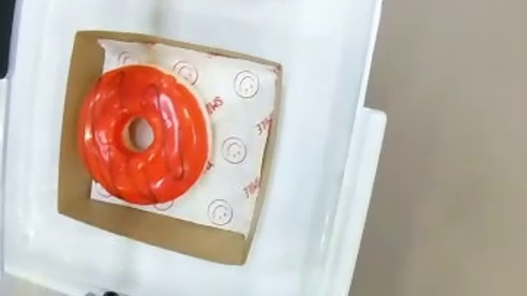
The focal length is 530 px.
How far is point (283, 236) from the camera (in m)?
0.352
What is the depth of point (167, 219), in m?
0.366
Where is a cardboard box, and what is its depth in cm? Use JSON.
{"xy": [210, 243], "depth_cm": 35.2}
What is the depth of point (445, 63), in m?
0.315
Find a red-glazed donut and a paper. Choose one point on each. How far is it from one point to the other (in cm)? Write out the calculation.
Red-glazed donut: at (154, 175), depth ≈ 33.2 cm
Paper: at (236, 90), depth ≈ 33.8 cm
Difference across the image ≈ 7.5 cm
Depth difference = 33.8 - 33.2 = 0.6 cm
Total distance = √(difference across the image² + depth difference²) = √(7.5² + 0.6²) = 7.5 cm
